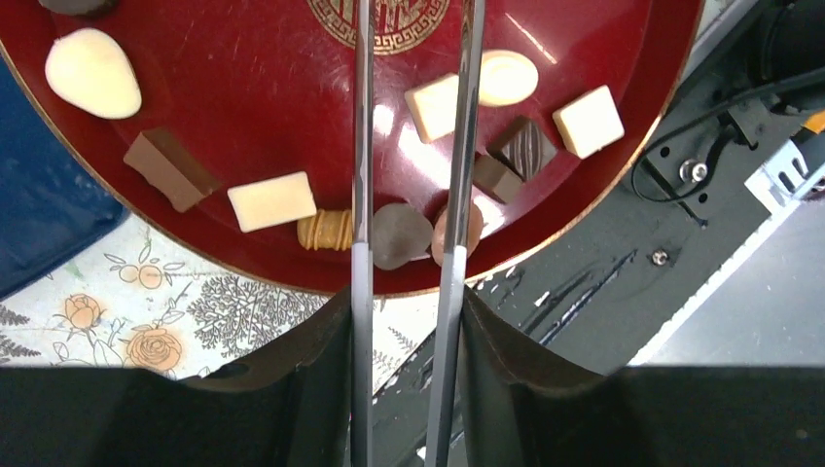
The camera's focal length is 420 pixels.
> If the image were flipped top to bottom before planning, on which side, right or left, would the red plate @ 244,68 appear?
Left
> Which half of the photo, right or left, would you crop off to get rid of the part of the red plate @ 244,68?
Left
